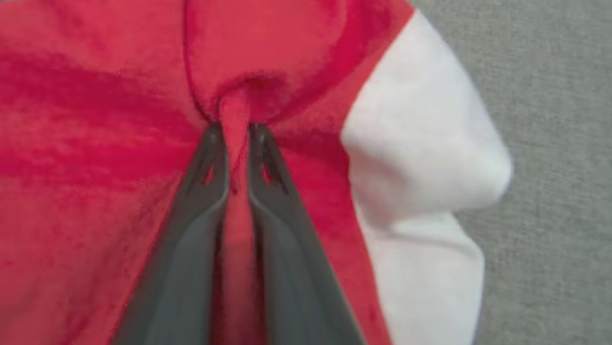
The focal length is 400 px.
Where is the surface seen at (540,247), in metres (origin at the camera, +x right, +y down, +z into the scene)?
(0.068, 0.022, 0.135)

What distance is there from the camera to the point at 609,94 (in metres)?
0.158

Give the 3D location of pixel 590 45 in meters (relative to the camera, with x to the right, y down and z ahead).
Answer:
(0.108, -0.049, 0.166)

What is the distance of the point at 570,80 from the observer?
158 millimetres

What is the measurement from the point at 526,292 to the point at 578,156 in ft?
0.166

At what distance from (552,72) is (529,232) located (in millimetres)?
63

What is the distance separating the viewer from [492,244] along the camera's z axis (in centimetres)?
13.3

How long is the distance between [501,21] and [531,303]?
103mm

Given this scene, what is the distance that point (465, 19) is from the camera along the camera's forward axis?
162mm

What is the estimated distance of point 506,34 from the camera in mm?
162

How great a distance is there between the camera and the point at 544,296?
0.131 meters

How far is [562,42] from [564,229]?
0.244 feet

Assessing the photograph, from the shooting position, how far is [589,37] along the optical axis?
168 millimetres

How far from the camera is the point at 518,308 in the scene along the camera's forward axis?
0.129 meters

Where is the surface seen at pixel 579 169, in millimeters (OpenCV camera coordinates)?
(88, -2, 146)

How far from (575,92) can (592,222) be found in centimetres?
4.7

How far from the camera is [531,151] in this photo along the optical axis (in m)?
0.145
